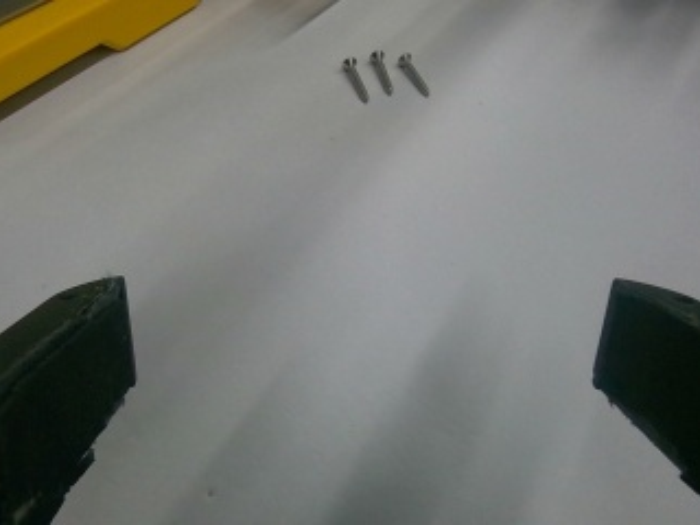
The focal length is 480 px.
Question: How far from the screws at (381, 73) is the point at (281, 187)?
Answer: 0.083m

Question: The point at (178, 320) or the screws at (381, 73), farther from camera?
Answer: the screws at (381, 73)

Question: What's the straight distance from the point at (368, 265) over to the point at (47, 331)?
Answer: 0.111m

